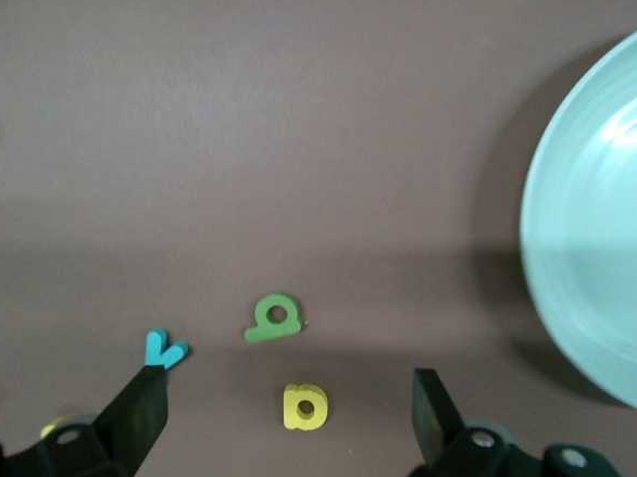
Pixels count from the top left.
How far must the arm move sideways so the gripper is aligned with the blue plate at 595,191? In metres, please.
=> Right by 0.149 m
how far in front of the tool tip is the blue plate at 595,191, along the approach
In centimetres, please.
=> Approximately 5.3 cm
